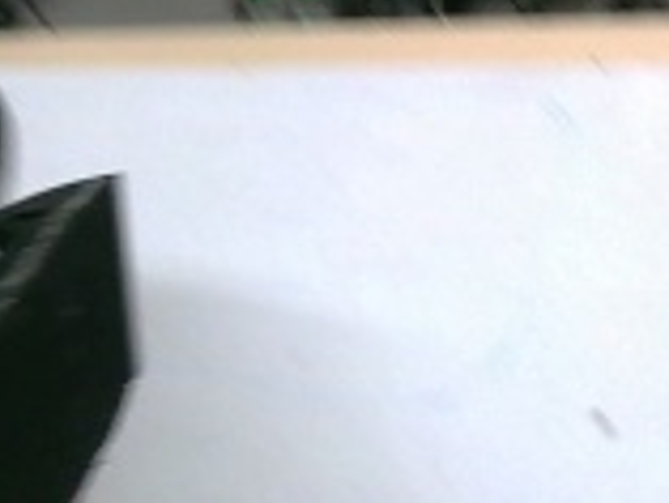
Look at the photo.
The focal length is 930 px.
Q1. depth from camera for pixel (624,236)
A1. Around 13.2 inches.

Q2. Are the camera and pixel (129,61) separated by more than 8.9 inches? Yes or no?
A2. Yes.

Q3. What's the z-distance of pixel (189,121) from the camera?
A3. Around 19.1 inches.

